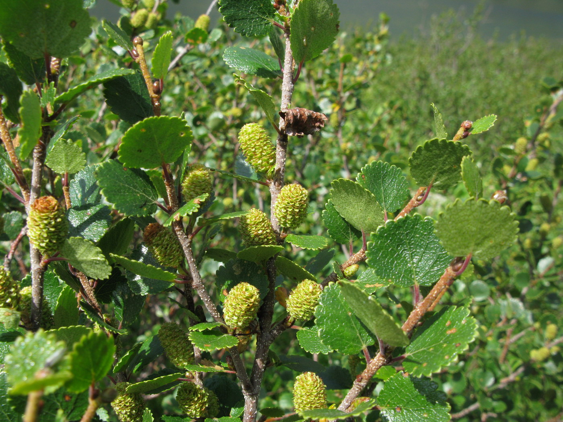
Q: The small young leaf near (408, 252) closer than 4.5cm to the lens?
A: no
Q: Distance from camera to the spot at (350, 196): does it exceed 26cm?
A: no
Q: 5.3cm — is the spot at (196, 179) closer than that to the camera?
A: no
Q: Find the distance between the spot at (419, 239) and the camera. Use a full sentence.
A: The image puts the spot at (419, 239) at a depth of 11.0cm.
